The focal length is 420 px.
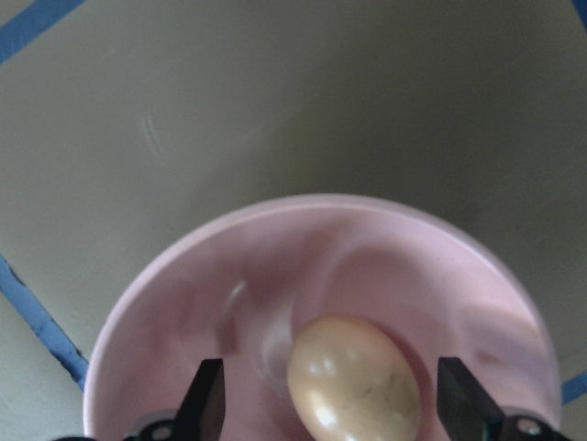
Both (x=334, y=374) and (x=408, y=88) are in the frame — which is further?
(x=408, y=88)

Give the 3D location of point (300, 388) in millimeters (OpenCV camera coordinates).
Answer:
(1, 56, 141)

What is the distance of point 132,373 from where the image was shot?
15.1 centimetres

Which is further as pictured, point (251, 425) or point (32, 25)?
point (251, 425)

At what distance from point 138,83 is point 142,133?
0.02 metres

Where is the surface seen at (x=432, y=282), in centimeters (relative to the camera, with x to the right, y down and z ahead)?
(4.6, 2.1, 14.5)

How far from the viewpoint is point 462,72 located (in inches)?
6.12

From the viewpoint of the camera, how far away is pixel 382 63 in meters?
0.15

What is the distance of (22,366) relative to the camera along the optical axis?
174 millimetres

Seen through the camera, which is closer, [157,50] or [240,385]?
[157,50]

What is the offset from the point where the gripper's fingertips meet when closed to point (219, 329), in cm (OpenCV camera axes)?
(-4.4, -1.3, 1.6)

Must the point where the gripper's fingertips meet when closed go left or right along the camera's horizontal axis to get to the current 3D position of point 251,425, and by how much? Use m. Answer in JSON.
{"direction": "left", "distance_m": 0.031}

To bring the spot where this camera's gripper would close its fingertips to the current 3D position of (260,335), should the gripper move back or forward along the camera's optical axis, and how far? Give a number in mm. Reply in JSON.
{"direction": "forward", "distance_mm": 20}

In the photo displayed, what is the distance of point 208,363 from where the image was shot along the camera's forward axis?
144mm

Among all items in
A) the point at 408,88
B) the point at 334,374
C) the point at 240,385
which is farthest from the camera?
the point at 240,385

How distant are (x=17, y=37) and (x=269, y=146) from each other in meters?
0.10

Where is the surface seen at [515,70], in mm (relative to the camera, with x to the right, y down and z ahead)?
(80, -55, 156)

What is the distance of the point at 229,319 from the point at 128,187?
0.07 meters

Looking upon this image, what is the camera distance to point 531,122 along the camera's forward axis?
15.9 centimetres

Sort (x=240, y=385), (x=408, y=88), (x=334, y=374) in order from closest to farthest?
1. (x=334, y=374)
2. (x=408, y=88)
3. (x=240, y=385)

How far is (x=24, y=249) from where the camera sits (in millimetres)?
165

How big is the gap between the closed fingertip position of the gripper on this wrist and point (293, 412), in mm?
34

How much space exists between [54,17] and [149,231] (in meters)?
0.08

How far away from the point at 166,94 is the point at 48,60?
0.04m

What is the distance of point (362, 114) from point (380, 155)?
1.7 centimetres

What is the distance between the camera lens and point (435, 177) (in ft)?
0.53

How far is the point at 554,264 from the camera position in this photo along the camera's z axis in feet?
0.56
